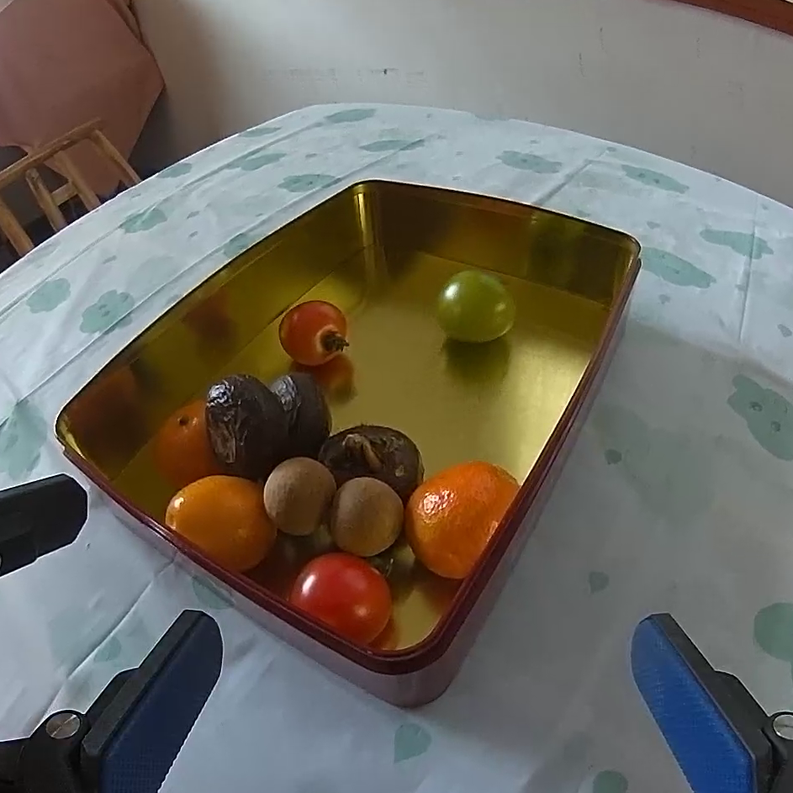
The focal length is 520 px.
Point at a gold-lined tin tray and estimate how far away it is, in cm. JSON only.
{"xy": [377, 249], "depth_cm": 31.6}
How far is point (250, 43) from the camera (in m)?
1.12
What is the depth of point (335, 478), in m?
0.18
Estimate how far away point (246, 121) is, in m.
1.37
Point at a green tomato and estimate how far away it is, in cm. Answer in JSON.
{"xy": [475, 309], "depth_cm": 24.1}
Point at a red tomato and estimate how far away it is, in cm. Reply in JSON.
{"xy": [335, 587], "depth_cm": 15.3}
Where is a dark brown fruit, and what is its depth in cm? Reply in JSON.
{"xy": [246, 420], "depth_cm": 17.7}
